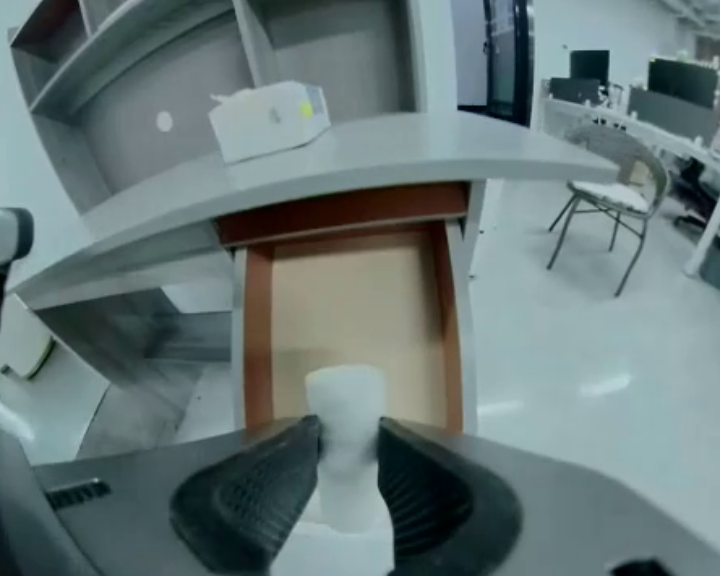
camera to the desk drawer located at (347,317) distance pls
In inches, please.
9.1 inches
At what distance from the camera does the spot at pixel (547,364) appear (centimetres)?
72.8 centimetres
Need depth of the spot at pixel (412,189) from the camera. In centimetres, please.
16.5 centimetres
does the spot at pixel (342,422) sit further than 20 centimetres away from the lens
no
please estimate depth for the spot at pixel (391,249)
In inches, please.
9.5 inches
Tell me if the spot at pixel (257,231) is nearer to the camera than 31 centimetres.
yes
